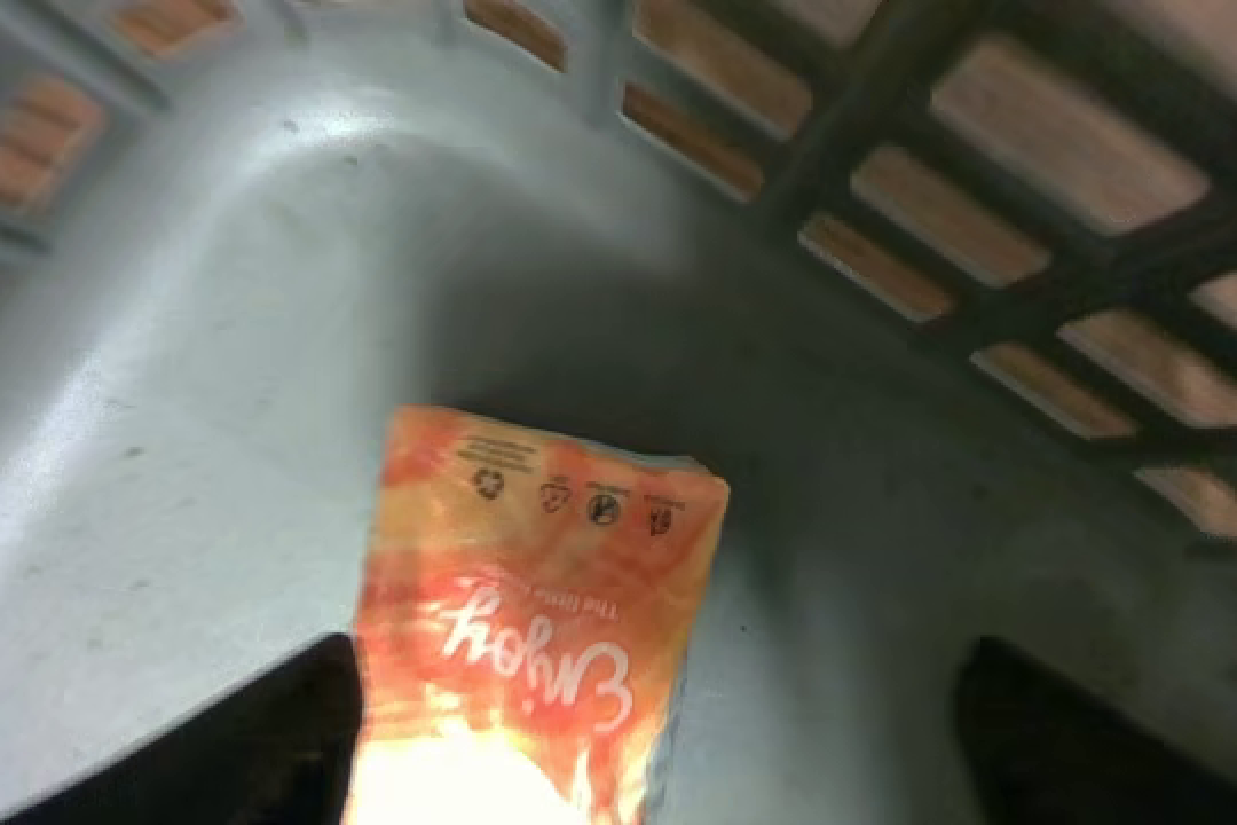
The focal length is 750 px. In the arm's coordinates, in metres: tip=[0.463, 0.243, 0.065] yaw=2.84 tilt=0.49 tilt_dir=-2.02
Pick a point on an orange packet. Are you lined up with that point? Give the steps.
Orange packet: at (546, 535)
Going straight down, the gripper lands at: (642, 644)
Offset right in the picture ≈ -0.014 m
Offset up in the picture ≈ 0.015 m
Picture right, in the arm's axes = (cos(yaw), sin(yaw)) = (cos(2.84), sin(2.84)) = (-0.955, 0.297)
Picture up, in the arm's axes = (-sin(yaw), cos(yaw)) = (-0.297, -0.955)
Move = offset right × picture right + offset up × picture up = -0.014 × (-0.955, 0.297) + 0.015 × (-0.297, -0.955) = (0.009, -0.018) m
Goal = tip + move = (0.463, 0.243) + (0.009, -0.018) = (0.472, 0.225) m
Length of the move = √(0.009² + (-0.018)²) = 0.02012 m
Lined up (within 0.02 m)? 0.02012 ≥ 0.02, so no
